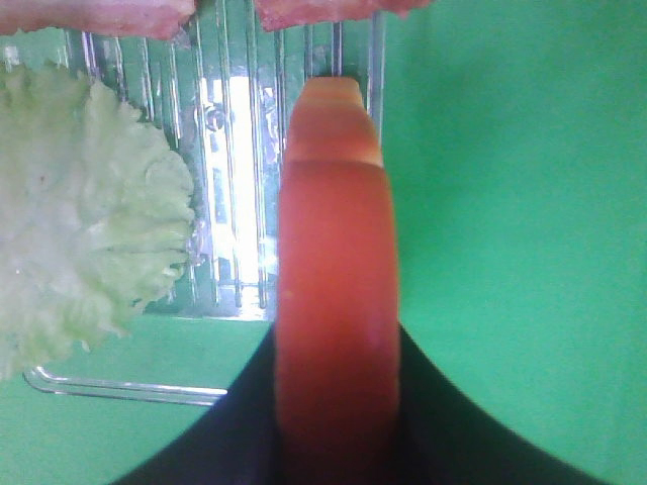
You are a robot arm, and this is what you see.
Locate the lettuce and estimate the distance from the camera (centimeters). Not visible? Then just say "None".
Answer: [81, 202], 20.0 cm
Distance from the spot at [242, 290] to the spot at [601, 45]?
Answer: approximately 17.3 cm
